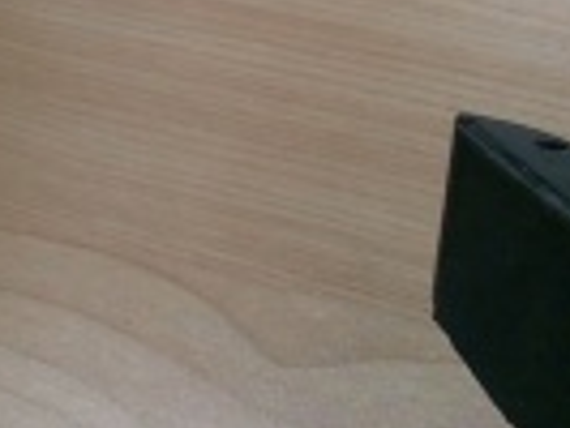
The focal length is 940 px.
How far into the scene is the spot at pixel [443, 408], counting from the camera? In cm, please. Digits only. 16.9
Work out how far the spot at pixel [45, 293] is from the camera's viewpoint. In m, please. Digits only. 0.179
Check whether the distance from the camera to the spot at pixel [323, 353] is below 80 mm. No.
